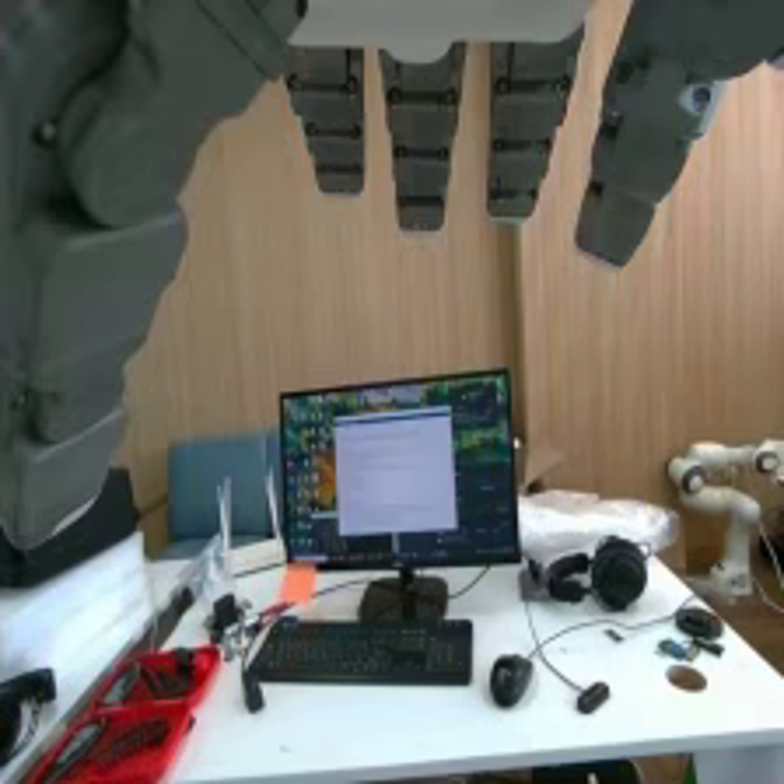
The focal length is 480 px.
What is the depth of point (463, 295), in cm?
278.8
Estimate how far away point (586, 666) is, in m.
0.86
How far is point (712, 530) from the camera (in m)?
2.68
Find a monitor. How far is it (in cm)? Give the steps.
Location: (404, 477)
Opposite edges: (286, 502), (512, 486)
Span in the image = √((512 − 286)² + (502 − 486)²) = 227 px
Actual span ≈ 52.6 cm
Depth = focal length × actual span ÷ span in the image = 480 × 52.6 ÷ 227 = 111.2 cm
